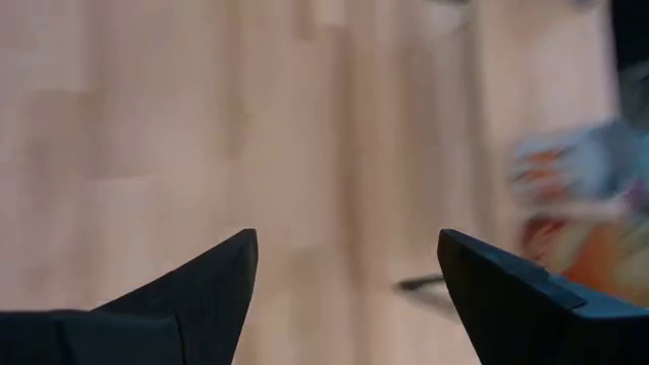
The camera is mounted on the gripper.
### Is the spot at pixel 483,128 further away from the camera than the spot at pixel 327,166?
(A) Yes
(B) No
B

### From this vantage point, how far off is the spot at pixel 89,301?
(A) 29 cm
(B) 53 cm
A

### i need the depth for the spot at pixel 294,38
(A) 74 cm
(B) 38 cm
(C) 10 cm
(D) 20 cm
B

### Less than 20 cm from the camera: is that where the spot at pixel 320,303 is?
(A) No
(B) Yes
A

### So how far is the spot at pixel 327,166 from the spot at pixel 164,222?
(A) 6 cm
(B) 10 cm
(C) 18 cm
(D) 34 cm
C

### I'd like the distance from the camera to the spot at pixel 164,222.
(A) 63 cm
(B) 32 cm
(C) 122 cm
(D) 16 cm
B

